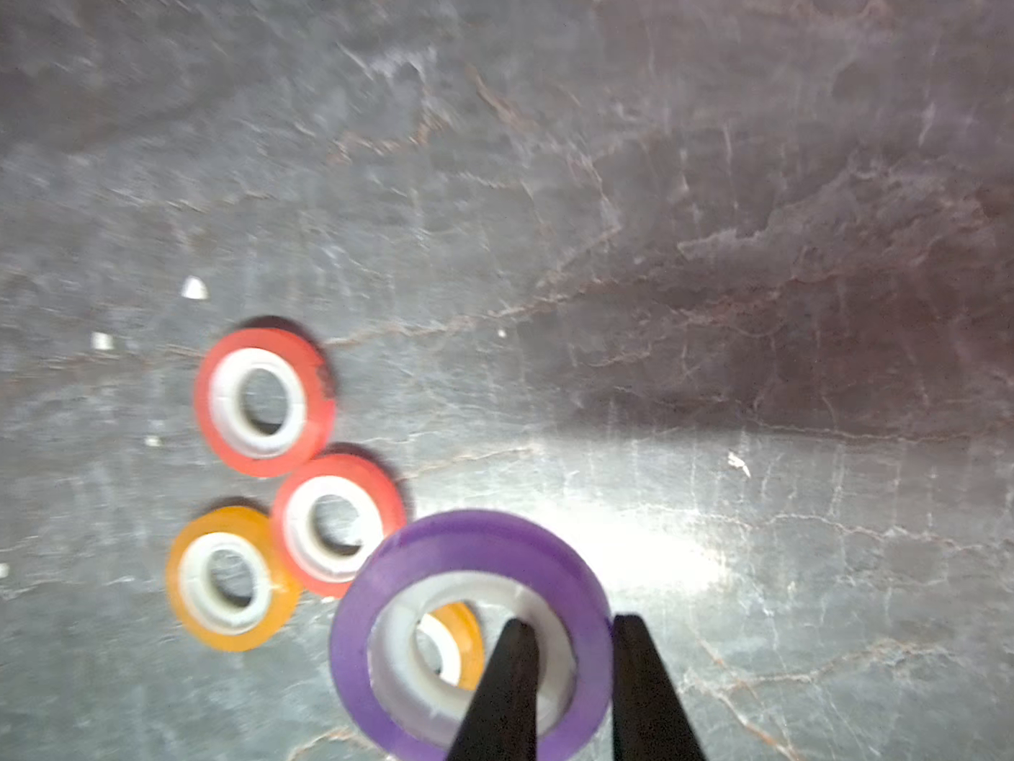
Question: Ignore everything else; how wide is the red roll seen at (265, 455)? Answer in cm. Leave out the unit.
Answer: 5.6

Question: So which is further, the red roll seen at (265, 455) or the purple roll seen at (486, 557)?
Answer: red roll

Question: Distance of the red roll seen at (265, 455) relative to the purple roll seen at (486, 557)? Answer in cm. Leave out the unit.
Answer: 14.4

